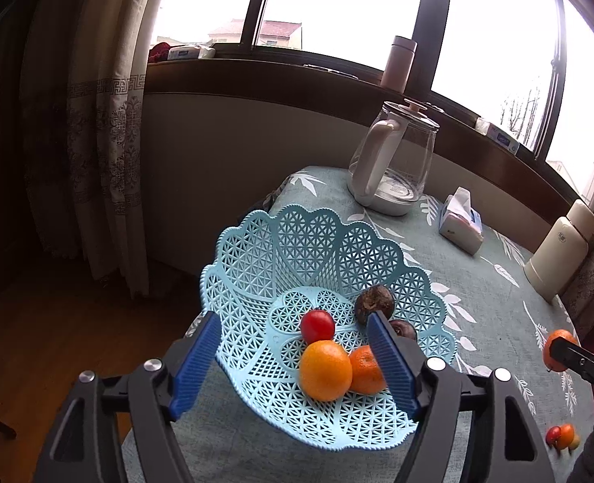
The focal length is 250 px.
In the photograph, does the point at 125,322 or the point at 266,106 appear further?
the point at 125,322

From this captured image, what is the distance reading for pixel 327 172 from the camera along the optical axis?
51.5cm

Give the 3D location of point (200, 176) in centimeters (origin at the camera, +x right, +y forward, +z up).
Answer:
(-31.1, 74.5, 21.2)

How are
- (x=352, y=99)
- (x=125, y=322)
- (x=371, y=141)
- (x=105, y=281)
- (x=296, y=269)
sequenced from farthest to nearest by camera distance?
1. (x=105, y=281)
2. (x=125, y=322)
3. (x=352, y=99)
4. (x=371, y=141)
5. (x=296, y=269)

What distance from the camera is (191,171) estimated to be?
2.430 ft

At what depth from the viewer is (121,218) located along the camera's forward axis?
698mm

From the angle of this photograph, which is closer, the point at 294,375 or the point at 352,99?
the point at 294,375

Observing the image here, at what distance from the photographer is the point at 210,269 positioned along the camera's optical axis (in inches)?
5.99

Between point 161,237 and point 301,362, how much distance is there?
38.18 inches

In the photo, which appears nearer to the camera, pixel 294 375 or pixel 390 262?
pixel 294 375

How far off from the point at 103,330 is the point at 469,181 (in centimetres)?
141.5

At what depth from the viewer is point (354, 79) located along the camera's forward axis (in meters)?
0.512

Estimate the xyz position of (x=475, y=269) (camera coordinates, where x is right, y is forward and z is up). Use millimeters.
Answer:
(314, 354, -45)

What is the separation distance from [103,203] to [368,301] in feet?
3.288

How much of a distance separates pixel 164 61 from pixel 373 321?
880 millimetres

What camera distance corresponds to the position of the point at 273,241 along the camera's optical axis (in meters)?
0.227

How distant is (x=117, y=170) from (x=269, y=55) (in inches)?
23.19

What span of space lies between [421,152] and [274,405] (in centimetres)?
43.0

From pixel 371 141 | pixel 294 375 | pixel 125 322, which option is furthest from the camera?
pixel 125 322

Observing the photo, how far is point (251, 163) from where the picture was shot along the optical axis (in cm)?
69.1

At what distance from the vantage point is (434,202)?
1.739 ft

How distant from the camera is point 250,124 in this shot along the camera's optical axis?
0.628 m

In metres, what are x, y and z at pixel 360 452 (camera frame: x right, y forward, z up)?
(0.047, 0.129, -0.153)
